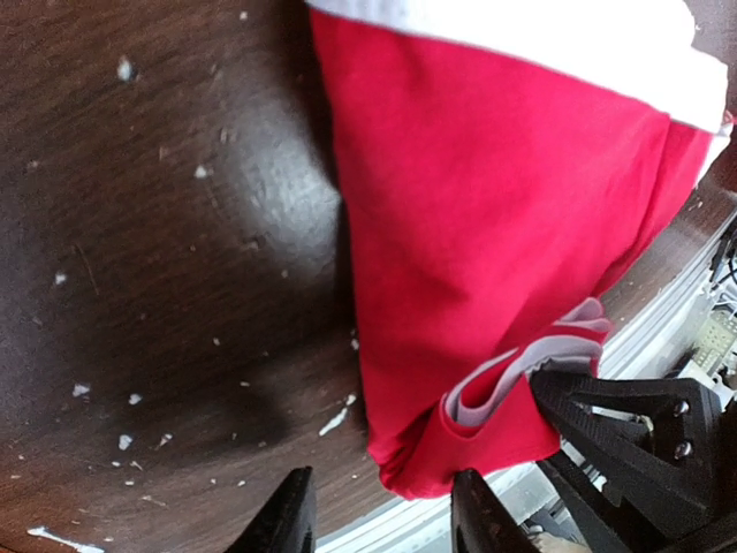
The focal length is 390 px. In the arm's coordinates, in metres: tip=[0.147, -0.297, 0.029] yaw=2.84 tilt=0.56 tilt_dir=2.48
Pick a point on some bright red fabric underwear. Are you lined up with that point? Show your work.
Bright red fabric underwear: pixel (484, 230)
Going straight down, the gripper lands at: (342, 423)
Offset right in the image ~ 0.021 m
Offset up in the image ~ 0.068 m
Image right, in the arm's axes = (cos(yaw), sin(yaw)) = (cos(2.84), sin(2.84)) = (-0.955, 0.297)
Image up, in the arm's axes = (-sin(yaw), cos(yaw)) = (-0.297, -0.955)
Move = offset right * image right + offset up * image up = 0.021 * (-0.955, 0.297) + 0.068 * (-0.297, -0.955) = (-0.040, -0.059) m
New position = tip + move = (0.147, -0.297) + (-0.040, -0.059) = (0.107, -0.356) m
Distance to move = sqrt((-0.040)**2 + (-0.059)**2) = 0.071 m
Lined up (within 0.02 m)? 0.071 >= 0.02, so no
